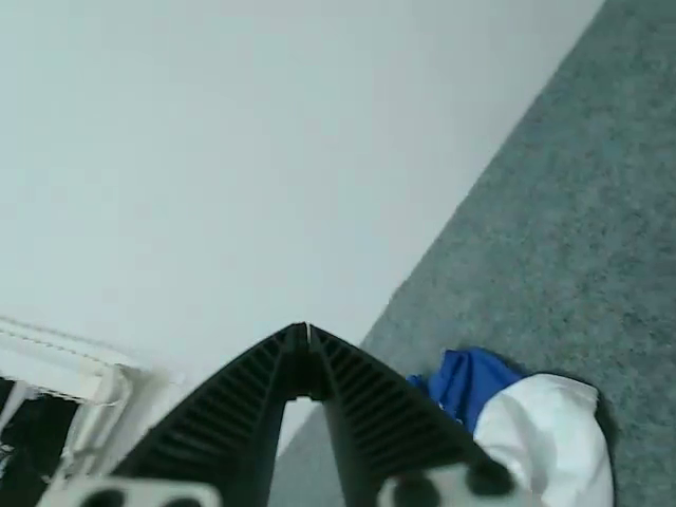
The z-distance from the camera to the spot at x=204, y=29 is 44.6 centimeters.
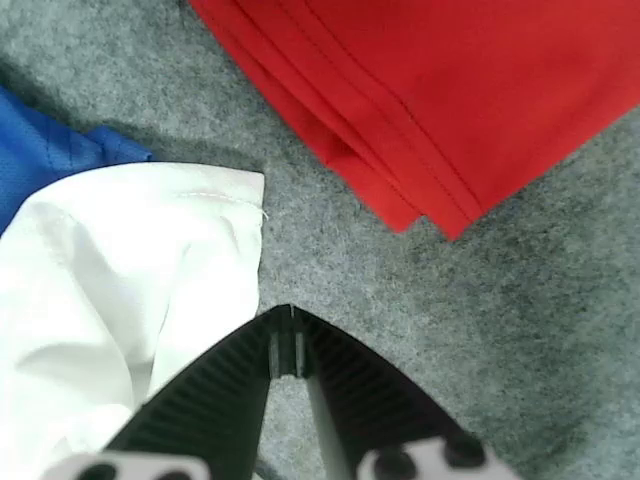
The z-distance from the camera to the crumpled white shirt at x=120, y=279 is 16.8 centimeters.
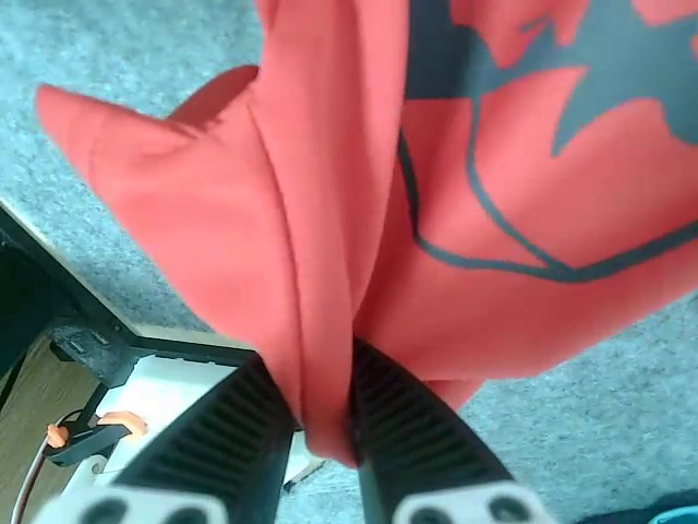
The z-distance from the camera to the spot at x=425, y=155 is 14.7 centimeters.
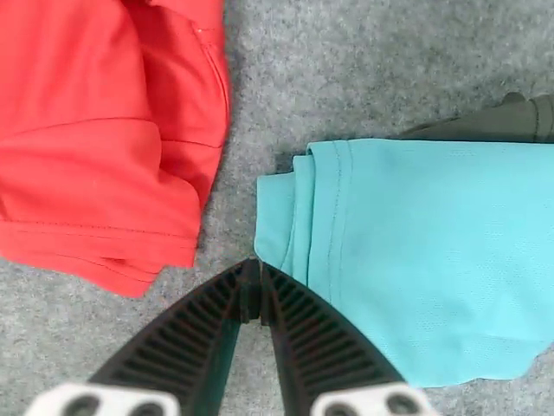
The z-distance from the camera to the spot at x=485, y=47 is 21.8 centimeters.
